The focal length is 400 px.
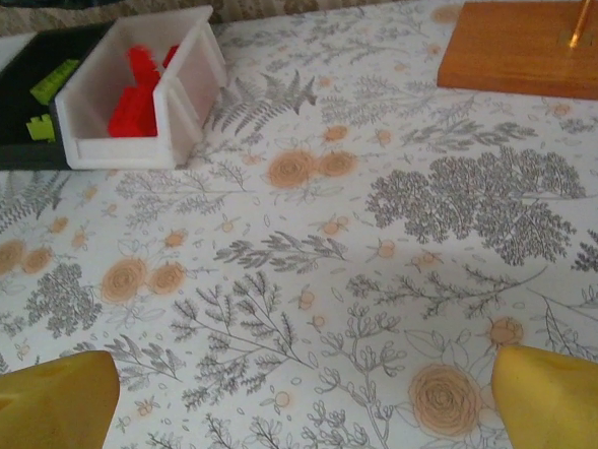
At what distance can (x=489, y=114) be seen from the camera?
0.342 meters

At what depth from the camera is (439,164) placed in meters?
0.324

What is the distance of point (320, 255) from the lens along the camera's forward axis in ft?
0.994

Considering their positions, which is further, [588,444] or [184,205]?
[184,205]

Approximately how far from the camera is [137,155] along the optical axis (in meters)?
0.367

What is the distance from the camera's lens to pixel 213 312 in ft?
0.975

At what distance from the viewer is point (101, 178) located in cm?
41.8

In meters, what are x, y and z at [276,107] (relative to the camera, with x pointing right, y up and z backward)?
(-0.023, 0.123, -0.416)

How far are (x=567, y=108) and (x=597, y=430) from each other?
34.2 centimetres

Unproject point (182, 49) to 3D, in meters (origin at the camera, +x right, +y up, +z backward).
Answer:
(-0.112, 0.168, -0.375)

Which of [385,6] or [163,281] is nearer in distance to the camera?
[163,281]

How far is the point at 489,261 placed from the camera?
0.269 m

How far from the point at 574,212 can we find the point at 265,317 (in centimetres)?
22.9

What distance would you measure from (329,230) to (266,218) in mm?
56

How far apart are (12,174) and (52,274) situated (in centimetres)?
18.6

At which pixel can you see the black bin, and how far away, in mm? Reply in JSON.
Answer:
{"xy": [3, 149], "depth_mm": 419}

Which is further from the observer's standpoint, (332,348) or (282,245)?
(282,245)

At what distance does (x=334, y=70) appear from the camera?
1.403ft
